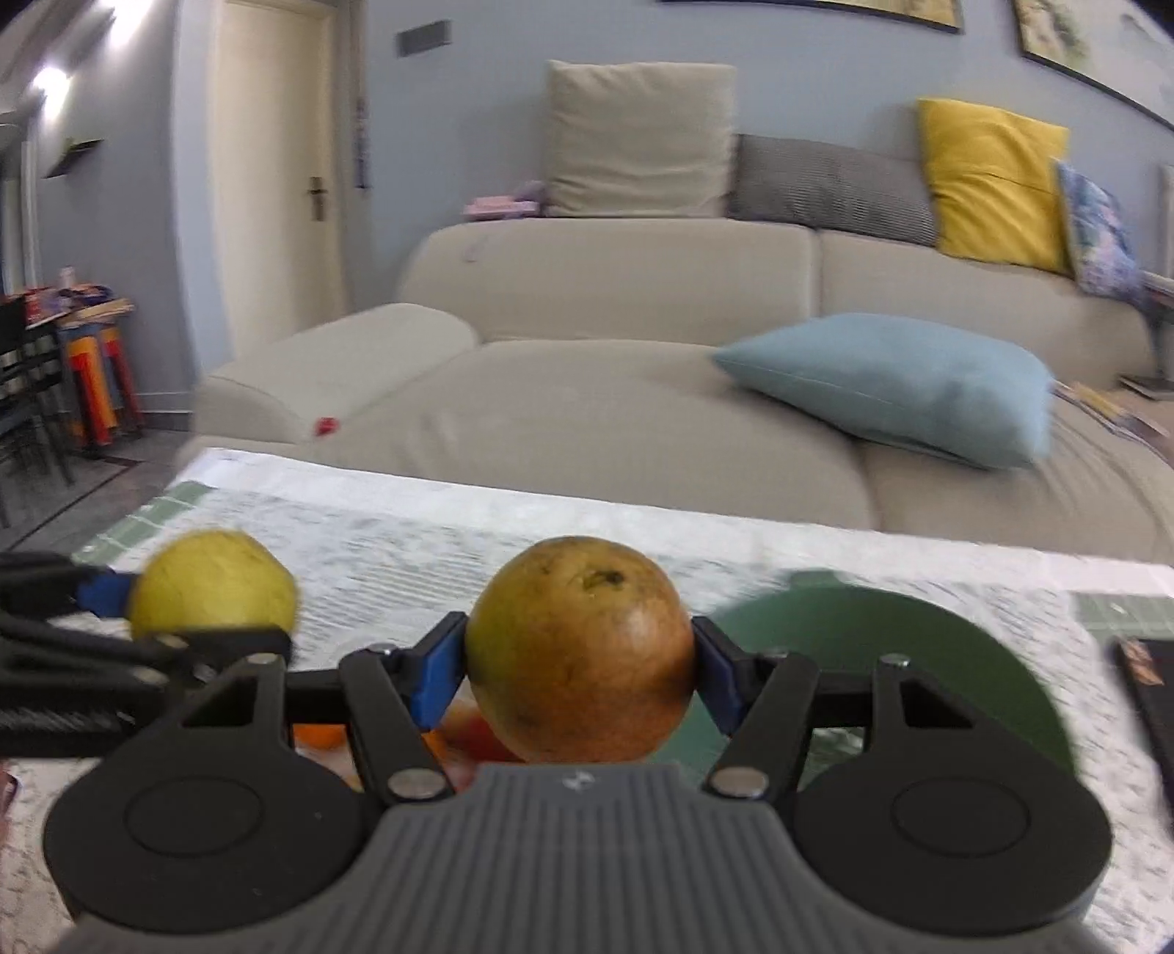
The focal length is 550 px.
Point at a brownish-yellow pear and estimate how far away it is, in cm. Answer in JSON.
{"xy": [580, 653], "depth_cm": 10.6}
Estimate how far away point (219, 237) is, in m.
1.834
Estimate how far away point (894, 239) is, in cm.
96.6
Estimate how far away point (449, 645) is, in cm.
11.7
